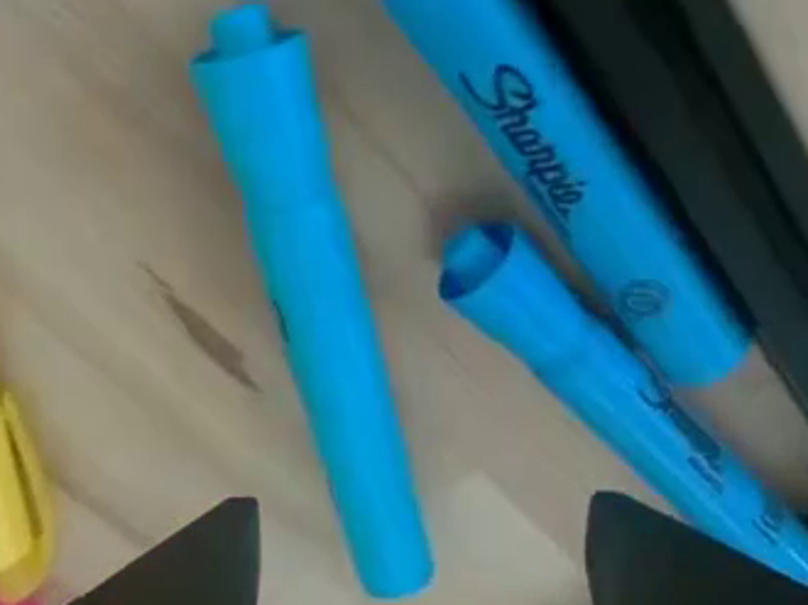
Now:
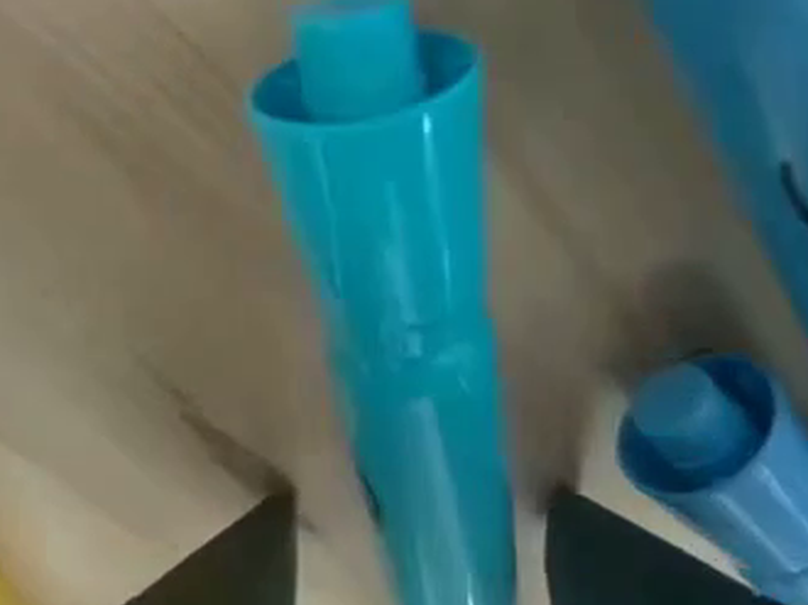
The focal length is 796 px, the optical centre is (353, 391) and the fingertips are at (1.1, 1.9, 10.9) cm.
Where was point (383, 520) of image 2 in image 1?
[287, 332]
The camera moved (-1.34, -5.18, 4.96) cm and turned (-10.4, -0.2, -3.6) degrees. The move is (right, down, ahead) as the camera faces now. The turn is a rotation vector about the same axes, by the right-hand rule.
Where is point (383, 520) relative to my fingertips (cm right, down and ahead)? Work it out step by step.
In image 1: (287, 332)
Lens distortion: small
Without the rotation = (287, 332) rotated by (10.4, 0.2, 3.6) degrees = (296, 179)
Shift in y = 179 − 520 = -341 px
Pixels from centre = 179 − 391 = -212 px
Depth = (focal length × move down − pixels from centre × move ahead) ÷ shift = (796 × (-5.18) − (-212) × 4.96) ÷ (-341) = (-4123.28 − (-1051.52)) ÷ (-341) = -3071.76 ÷ (-341) = 9.0 cm
Right of the camera = (x − centre x) × depth ÷ focal length = (383 − 353) × 9.0 ÷ 796 = 0.3 cm
Down from the camera = (y − centre y) × depth ÷ focal length = (520 − 391) × 9.0 ÷ 796 = 1.5 cm
Offset = (right, down, depth) − fingertips = (0.3, 1.5, 9.0) − (1.1, 1.9, 10.9) = (-0.8, -0.4, -1.9) cm
If I closed now, would that point be between the fingertips? maybe
